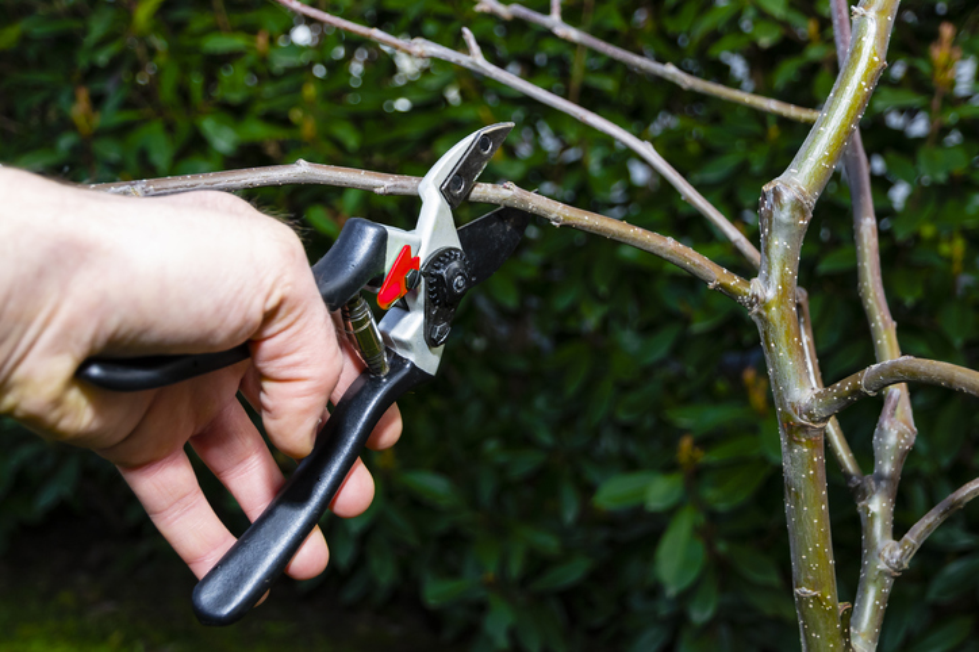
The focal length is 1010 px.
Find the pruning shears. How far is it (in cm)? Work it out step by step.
Location: (381, 346)
Endpoints: (195, 610), (511, 123)
Span in pixels = sqrt((511 - 195)^2 + (610 - 123)^2) = 581 px
Actual span: about 21.2 cm
Distance from the camera = focal length * actual span / span in pixels = 1010 * 21.2 / 581 = 36.9 cm
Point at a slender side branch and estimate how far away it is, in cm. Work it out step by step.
Location: (479, 192)
Endpoints: (89, 187), (749, 284)
Span in pixels = sqrt((749 - 89)^2 + (284 - 187)^2) = 667 px
Actual span: about 24.0 cm
Distance from the camera = focal length * actual span / span in pixels = 1010 * 24.0 / 667 = 36.3 cm
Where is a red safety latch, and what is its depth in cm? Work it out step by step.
Location: (399, 279)
Endpoints: (381, 309), (410, 248)
Span in pixels = sqrt((410 - 381)^2 + (309 - 248)^2) = 68 px
Actual span: about 2.4 cm
Distance from the camera = focal length * actual span / span in pixels = 1010 * 2.4 / 68 = 35.6 cm
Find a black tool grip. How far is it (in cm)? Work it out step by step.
Location: (330, 286)
Endpoints: (106, 388), (387, 245)
Span in pixels = sqrt((387 - 106)^2 + (388 - 245)^2) = 315 px
Actual span: about 10.5 cm
Distance from the camera = focal length * actual span / span in pixels = 1010 * 10.5 / 315 = 33.7 cm
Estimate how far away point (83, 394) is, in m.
0.316
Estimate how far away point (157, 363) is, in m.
0.308
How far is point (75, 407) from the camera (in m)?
0.314
